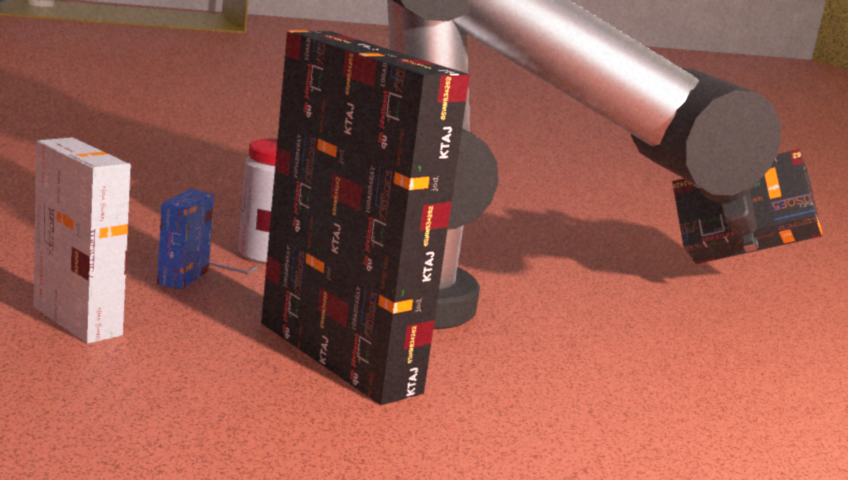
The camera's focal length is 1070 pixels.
which one closer to camera, the box at (81, 237) or point (221, 265)? Answer: The box at (81, 237)
the depth at point (82, 153)? Answer: 96.6 centimetres
Let me know the depth of point (729, 131). Answer: 100.5 centimetres
How far do you reckon point (82, 153) is from the box at (81, 237)? Answer: 7.6 centimetres
